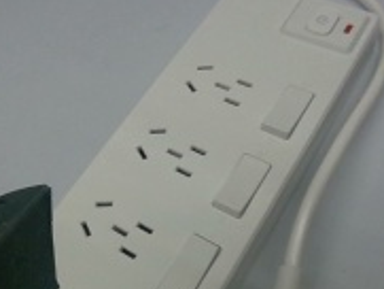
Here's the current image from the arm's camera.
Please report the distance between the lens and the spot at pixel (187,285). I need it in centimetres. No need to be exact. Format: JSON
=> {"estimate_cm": 18}
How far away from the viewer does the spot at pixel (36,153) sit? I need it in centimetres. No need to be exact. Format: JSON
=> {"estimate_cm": 26}
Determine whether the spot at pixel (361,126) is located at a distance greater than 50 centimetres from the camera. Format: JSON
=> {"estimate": false}
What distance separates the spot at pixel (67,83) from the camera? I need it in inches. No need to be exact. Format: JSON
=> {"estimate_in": 11}
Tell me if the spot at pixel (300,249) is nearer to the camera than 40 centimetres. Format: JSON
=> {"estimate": true}
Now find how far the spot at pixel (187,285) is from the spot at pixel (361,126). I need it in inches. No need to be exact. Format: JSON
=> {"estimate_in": 5}
